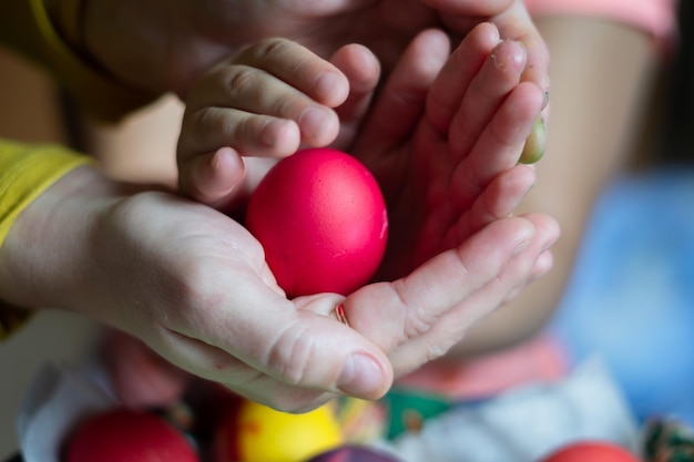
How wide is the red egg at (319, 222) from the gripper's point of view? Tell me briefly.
To fit around the red egg at (319, 222), the fingers should spread 4 cm.

